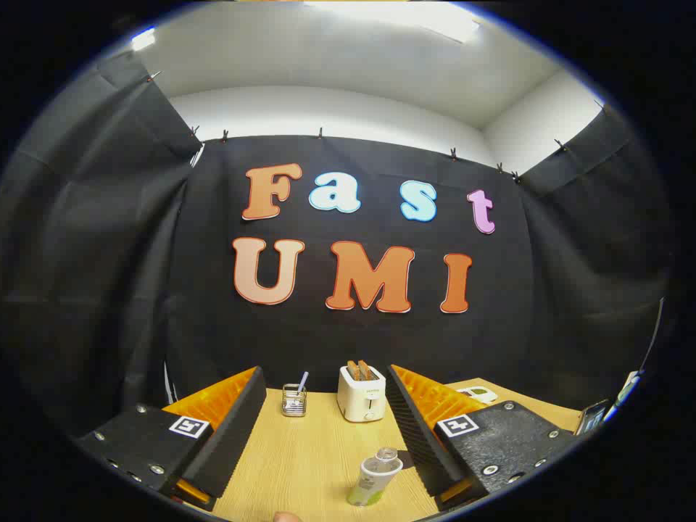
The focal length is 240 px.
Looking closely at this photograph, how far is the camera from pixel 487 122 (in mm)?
1595

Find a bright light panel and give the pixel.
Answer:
(408,14)

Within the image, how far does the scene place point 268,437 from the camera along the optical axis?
1.321ft

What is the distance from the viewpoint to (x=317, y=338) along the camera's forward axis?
0.843m

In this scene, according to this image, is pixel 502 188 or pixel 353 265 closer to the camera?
pixel 353 265

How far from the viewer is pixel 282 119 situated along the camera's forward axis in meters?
1.246

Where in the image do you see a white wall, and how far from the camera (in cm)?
[328, 112], 133.9 cm

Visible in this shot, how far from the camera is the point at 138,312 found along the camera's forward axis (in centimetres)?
59.2

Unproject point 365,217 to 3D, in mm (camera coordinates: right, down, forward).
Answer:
(77, -213, 988)

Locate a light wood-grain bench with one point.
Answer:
(306,457)

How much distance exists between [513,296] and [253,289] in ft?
4.028

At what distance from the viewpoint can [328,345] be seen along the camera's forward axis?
84.1cm

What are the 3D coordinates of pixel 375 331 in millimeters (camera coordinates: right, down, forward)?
(108, 310, 874)

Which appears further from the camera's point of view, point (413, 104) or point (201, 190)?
point (413, 104)

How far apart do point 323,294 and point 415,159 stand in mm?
913

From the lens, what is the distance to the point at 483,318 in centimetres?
94.4

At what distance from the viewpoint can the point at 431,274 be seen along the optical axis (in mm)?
959

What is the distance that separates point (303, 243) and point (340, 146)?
632 millimetres

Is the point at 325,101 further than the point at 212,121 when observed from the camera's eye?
Yes

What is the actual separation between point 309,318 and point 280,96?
181.7 cm

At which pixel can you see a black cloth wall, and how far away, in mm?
(365, 341), 860 mm
